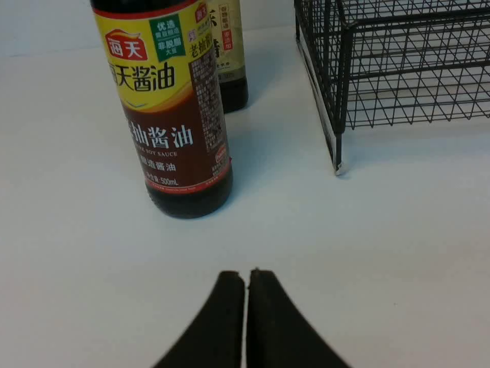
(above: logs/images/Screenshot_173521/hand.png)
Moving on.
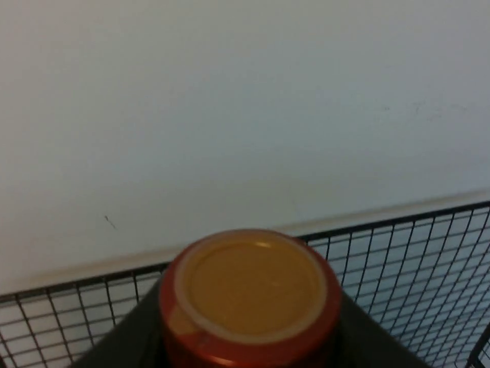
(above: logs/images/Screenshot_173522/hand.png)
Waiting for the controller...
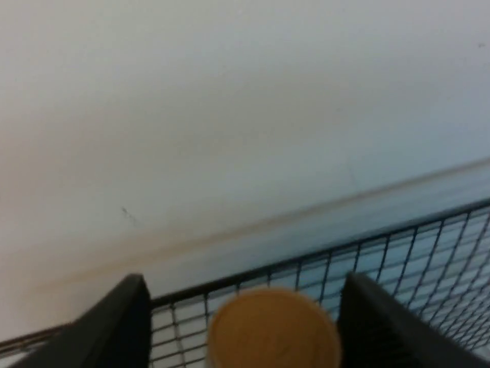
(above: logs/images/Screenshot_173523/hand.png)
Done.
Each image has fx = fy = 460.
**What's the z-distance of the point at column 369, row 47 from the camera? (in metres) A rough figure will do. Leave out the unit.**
0.19

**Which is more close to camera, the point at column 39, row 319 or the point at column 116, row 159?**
point at column 116, row 159

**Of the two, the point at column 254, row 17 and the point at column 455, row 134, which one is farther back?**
point at column 455, row 134

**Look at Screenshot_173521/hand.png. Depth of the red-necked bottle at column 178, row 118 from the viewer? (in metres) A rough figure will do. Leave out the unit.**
0.28

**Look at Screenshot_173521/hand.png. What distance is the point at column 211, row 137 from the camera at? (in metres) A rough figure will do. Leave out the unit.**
0.31

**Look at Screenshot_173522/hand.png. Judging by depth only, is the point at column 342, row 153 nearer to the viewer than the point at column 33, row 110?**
No

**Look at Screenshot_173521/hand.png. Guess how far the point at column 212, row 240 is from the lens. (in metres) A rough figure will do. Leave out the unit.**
0.32

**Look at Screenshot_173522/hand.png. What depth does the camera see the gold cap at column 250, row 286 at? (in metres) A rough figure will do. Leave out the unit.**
0.09

